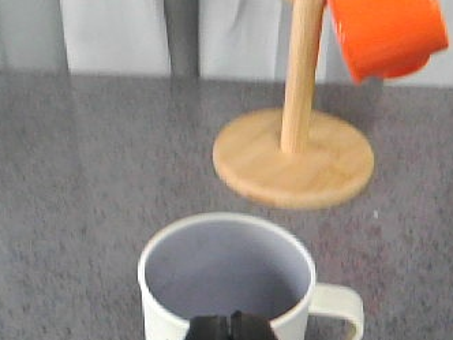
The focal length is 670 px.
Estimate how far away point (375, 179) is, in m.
0.542
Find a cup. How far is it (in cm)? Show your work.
Pixel: (389, 26)
Opposite edges: (337, 40), (439, 8)
Apparent span = √((439 - 337)² + (40 - 8)²) = 107 px
Actual span ≈ 6.9 cm
Distance from the camera = focal length · actual span / apparent span = 670 · 6.9 / 107 = 43.2 cm
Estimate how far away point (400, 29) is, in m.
0.454
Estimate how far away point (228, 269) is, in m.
0.366
